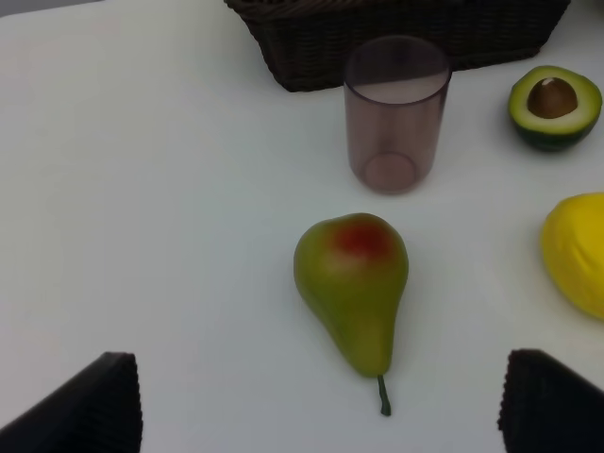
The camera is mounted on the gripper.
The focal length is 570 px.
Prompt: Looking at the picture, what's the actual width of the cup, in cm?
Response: 6.5

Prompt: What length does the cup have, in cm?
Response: 11.0

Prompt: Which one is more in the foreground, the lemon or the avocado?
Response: lemon

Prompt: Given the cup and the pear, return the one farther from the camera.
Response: cup

